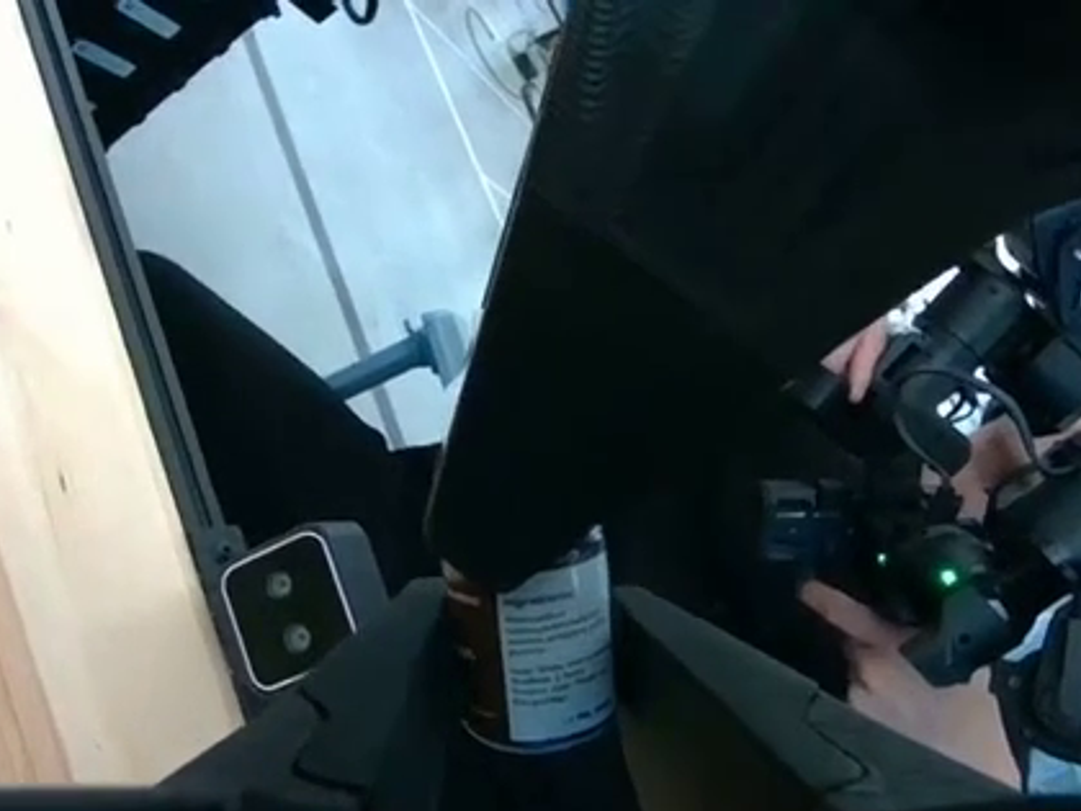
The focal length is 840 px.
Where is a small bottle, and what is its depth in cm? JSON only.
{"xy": [536, 629], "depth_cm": 8.9}
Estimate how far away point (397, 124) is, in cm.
306.2
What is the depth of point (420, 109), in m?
3.307
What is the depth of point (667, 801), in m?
0.086
